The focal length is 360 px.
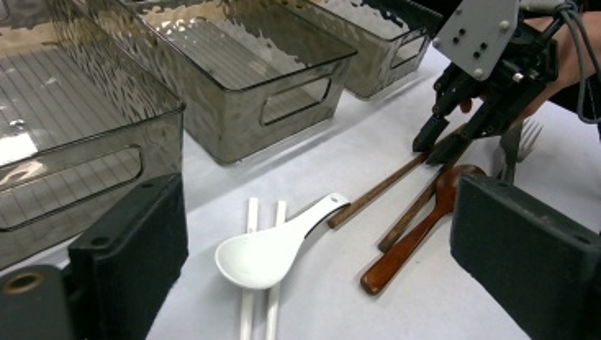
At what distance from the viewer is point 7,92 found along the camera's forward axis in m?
0.307

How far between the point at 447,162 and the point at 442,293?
147mm

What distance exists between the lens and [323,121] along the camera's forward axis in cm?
37.5

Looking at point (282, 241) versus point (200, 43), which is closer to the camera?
point (282, 241)

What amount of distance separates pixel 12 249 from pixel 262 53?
322mm

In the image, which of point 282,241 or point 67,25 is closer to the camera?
point 282,241

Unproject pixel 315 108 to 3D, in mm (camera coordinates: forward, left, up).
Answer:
(344, -14, 59)

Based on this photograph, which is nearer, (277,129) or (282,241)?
(282,241)

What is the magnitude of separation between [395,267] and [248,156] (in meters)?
0.151

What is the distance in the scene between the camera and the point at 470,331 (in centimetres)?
24.3

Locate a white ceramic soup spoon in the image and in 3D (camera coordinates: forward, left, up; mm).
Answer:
(272, 244), at (243, 19, -51)

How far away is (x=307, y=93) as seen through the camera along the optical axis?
15.83 inches

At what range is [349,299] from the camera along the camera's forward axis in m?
0.240

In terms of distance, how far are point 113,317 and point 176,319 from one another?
0.158 meters

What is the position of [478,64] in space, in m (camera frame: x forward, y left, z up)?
(0.256, -0.128, 0.076)

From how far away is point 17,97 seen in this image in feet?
1.000

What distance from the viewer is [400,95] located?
0.449 m

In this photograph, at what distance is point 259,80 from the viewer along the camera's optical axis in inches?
15.81
